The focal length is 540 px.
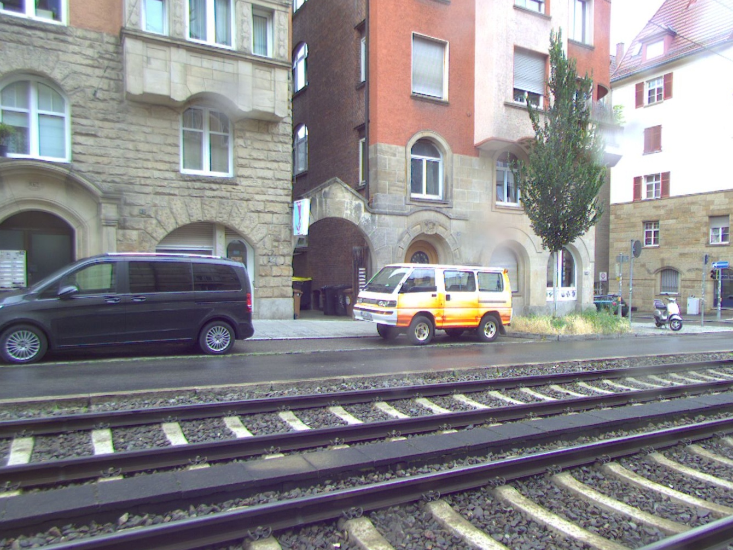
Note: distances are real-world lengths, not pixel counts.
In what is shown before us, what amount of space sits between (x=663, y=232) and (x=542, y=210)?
25043 millimetres

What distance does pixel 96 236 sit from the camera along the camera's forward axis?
14005 millimetres

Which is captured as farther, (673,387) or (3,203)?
(3,203)

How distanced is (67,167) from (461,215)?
12379 mm

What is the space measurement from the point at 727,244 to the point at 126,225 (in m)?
34.5

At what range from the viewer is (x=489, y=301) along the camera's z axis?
14.3 metres

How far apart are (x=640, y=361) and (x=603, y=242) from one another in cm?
3778

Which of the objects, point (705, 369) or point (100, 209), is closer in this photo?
point (705, 369)

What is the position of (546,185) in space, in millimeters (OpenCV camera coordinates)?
(5510, -2622, 16315)

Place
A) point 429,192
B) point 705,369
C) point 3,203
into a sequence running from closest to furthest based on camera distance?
point 705,369 → point 3,203 → point 429,192

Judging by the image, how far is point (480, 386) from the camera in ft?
26.6

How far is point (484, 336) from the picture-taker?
14.3 metres

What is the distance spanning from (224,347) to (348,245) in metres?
9.25

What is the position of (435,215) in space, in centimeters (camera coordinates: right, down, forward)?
(245, -203, 1902)

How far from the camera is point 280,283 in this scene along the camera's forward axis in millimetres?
16420

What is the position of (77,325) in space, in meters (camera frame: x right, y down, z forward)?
(-5.08, 0.85, 9.69)

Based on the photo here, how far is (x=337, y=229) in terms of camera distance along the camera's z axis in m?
20.3

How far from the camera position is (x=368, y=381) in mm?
7883

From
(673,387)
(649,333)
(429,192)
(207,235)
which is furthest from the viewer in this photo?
(429,192)

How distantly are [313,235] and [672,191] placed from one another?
2726 centimetres

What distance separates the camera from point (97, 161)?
14.0m

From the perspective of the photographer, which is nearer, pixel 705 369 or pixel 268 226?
pixel 705 369

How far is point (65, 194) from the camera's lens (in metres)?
13.7
